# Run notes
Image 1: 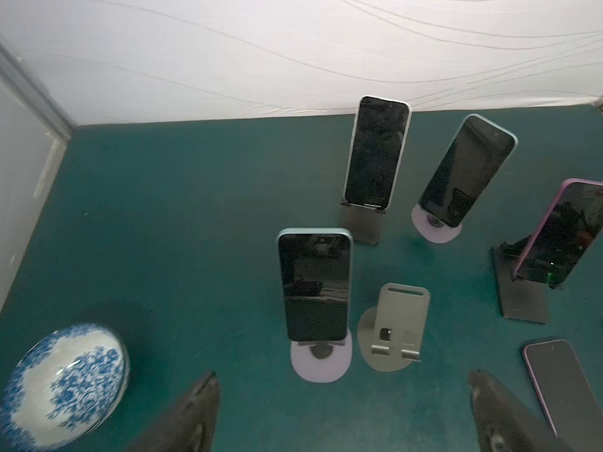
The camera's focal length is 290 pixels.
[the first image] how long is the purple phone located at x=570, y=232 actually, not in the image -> 14.2 cm
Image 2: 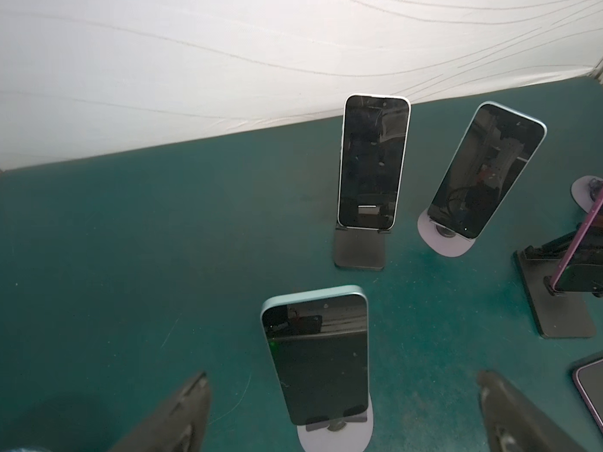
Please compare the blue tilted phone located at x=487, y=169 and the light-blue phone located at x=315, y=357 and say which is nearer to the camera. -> the light-blue phone
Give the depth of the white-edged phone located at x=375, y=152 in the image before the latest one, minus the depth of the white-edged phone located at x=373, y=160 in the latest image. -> 8.0 cm
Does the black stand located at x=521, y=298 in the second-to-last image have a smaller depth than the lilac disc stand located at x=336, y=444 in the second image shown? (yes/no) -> no
